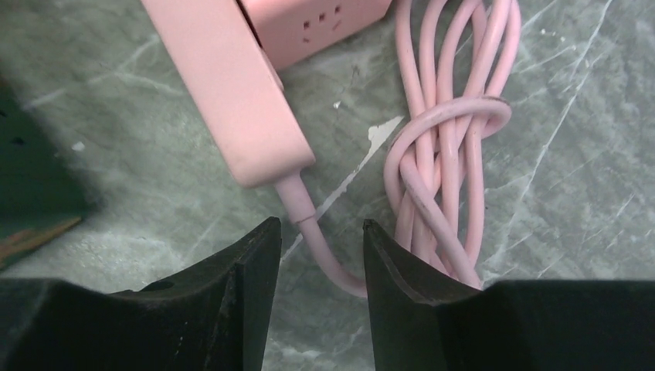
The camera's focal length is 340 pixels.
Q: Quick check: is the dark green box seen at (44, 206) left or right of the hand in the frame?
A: left
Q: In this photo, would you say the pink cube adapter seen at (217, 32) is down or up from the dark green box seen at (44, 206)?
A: up
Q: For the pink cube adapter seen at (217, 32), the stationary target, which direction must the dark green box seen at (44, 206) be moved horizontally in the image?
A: right
